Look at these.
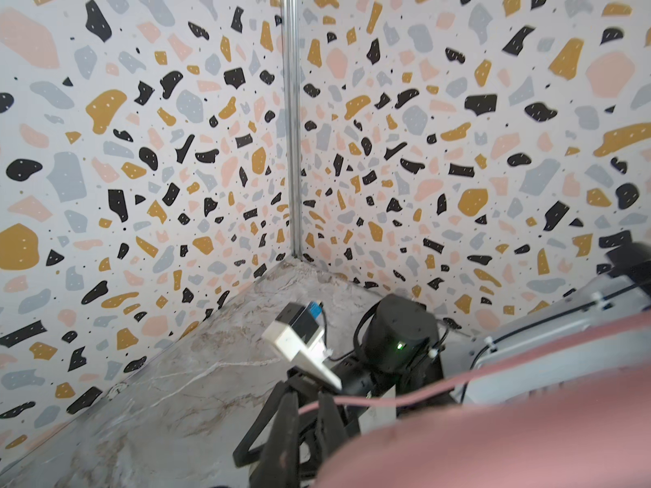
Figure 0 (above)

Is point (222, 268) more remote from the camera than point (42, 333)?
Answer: Yes.
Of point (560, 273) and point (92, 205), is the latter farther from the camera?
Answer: No.
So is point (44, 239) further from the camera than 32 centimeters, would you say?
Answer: Yes.
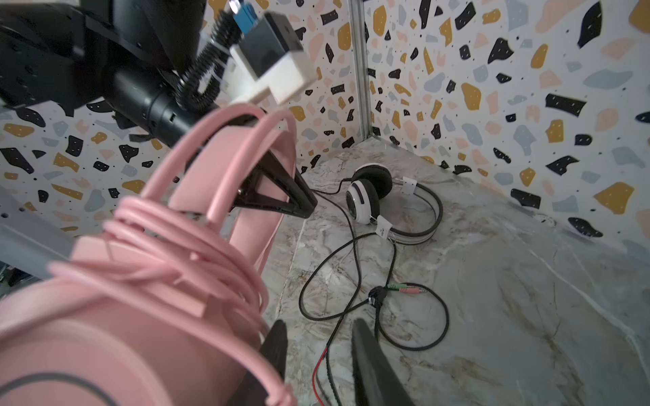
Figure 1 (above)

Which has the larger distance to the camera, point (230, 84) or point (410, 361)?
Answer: Point (410, 361).
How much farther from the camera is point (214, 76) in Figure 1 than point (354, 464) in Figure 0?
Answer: 11.8 centimeters.
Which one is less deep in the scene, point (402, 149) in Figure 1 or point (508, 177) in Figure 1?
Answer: Point (508, 177) in Figure 1.
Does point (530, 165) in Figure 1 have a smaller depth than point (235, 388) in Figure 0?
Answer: Yes.
